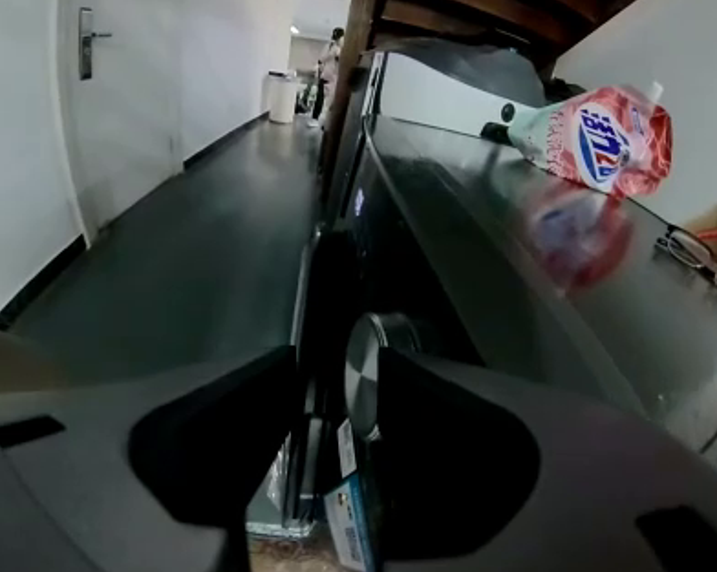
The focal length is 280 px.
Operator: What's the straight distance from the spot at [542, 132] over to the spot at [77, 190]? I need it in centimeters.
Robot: ~176.3 cm
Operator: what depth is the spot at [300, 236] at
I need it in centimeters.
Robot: ~161.0 cm
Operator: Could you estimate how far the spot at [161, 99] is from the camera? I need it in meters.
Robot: ~1.304 m
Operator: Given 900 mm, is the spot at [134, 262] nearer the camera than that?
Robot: No
